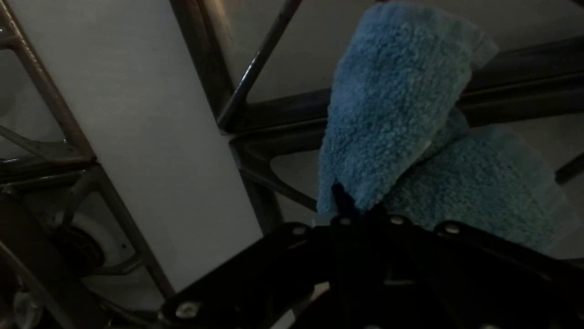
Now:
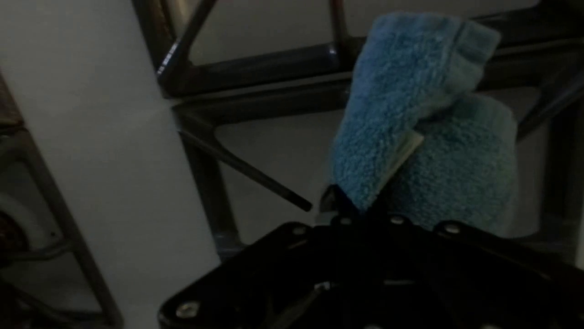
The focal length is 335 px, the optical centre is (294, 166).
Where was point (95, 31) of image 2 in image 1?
[155, 76]
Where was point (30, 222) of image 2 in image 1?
[106, 240]
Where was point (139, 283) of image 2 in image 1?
hidden
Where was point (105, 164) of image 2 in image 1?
[169, 190]
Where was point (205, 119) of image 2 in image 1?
[261, 154]
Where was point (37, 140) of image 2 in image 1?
[108, 171]
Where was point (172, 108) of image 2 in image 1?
[230, 142]
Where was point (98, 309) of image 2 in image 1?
hidden
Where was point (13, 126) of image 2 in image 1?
[87, 162]
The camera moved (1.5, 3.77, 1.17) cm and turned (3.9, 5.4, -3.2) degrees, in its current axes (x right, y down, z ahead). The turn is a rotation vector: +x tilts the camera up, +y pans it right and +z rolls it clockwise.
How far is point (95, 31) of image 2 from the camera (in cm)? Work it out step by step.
Match in image 1: (155, 76)
Lens distortion: small
Without the rotation = (155, 76) rotated by (-3.9, -5.4, 3.2) degrees = (124, 88)
Disparity in y = 88 - 31 = 57 px
Pixels from centre = 88 - 166 = -78 px
Depth = (focal length * move down - pixels from centre * move ahead) / disparity = (335 * 3.77 - (-78) * 1.17) / 57 = (1262.95 - (-91.26)) / 57 = 1354.21 / 57 = 23.8 cm
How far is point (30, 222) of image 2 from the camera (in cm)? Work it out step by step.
Match in image 1: (106, 240)
Lens distortion: small
Without the rotation = (106, 240) rotated by (-3.9, -5.4, 3.2) degrees = (53, 257)
Disparity in y = 257 - 222 = 35 px
Pixels from centre = 257 - 166 = 91 px
Depth = (focal length * move down - pixels from centre * move ahead) / disparity = (335 * 3.77 - 91 * 1.17) / 35 = (1262.95 - 106.47) / 35 = 1156.48 / 35 = 33.0 cm
